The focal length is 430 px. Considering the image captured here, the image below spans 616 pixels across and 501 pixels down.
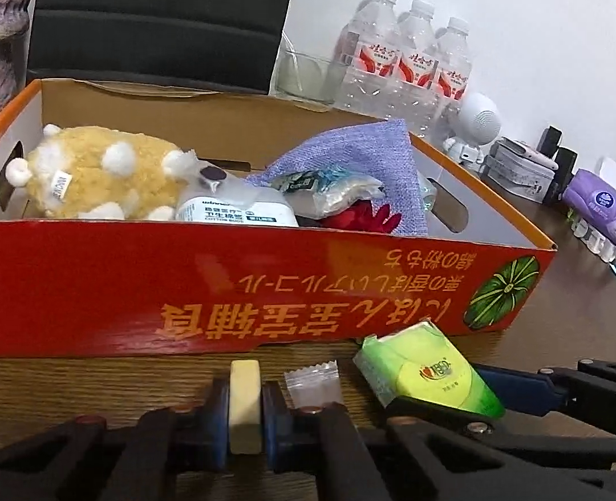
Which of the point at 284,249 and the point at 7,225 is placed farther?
the point at 284,249

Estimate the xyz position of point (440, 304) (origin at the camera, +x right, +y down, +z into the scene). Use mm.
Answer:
(73, 29, 226)

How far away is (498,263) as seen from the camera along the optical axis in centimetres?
22.3

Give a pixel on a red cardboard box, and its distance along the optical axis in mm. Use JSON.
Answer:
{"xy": [78, 292], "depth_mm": 138}

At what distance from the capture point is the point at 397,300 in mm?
208

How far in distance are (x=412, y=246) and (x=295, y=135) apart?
0.220m

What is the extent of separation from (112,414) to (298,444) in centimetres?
9.2

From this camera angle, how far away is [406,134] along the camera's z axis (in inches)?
12.08

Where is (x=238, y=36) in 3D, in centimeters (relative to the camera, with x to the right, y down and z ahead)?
(-6.3, -21.8, 39.0)

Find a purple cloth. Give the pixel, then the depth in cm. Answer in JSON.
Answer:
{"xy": [363, 155], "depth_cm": 29.6}

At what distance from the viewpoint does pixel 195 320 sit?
168 millimetres

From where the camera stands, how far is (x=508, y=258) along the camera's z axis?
0.224 meters

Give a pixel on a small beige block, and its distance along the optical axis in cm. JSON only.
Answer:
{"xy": [244, 395], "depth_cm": 12.7}

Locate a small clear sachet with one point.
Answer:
(312,383)

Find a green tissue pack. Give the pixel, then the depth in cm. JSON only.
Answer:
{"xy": [426, 375], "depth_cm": 18.1}

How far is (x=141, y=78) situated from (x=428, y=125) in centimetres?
40.4

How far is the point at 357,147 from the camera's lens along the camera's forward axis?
29.7 centimetres

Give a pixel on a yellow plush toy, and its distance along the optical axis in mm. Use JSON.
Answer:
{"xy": [101, 172], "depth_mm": 176}

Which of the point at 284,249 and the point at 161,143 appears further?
the point at 161,143

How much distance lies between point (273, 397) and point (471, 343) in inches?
7.15

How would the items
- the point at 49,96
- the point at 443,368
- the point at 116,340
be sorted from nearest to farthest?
the point at 116,340 → the point at 443,368 → the point at 49,96

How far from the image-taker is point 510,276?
0.778ft

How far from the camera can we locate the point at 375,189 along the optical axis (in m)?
0.247
